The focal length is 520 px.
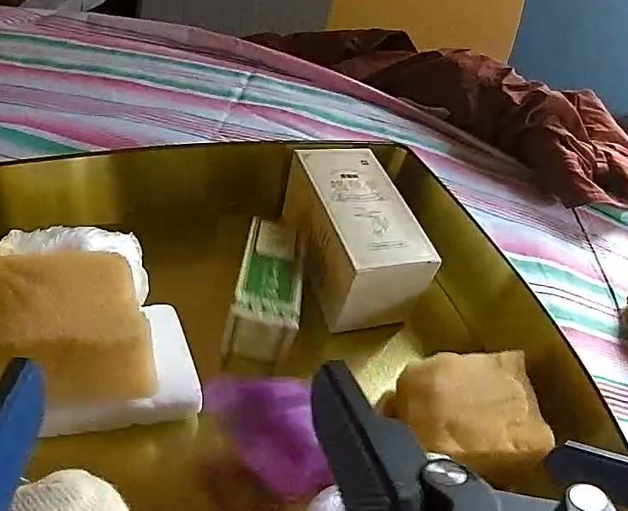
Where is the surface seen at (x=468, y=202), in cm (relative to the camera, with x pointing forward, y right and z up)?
(42.1, 13.1, 4.2)

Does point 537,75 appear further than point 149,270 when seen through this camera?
Yes

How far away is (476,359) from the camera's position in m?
0.243

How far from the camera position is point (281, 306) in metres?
0.242

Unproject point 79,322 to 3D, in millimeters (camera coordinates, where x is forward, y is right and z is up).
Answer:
(174, -84, -25)

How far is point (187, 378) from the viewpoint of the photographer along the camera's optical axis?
8.33 inches

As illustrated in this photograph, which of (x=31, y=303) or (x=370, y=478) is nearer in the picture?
(x=370, y=478)

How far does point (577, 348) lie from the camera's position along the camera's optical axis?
331mm

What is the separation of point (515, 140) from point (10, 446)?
501 millimetres

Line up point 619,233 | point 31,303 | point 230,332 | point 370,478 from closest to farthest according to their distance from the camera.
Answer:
point 370,478
point 31,303
point 230,332
point 619,233

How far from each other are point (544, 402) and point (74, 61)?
47.4cm

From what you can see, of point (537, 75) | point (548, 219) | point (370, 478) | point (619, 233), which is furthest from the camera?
point (537, 75)

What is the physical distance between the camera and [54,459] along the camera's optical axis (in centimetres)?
18.3

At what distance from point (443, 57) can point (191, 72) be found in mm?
268

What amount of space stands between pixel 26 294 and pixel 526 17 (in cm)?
105.3

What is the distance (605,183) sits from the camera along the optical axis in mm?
511

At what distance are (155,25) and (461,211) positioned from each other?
16.06 inches

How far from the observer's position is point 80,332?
170 mm

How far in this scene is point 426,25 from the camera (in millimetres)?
936

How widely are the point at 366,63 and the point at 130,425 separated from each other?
0.517 meters

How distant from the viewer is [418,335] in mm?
296

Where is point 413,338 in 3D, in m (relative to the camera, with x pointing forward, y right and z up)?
(0.294, 0.059, -0.047)
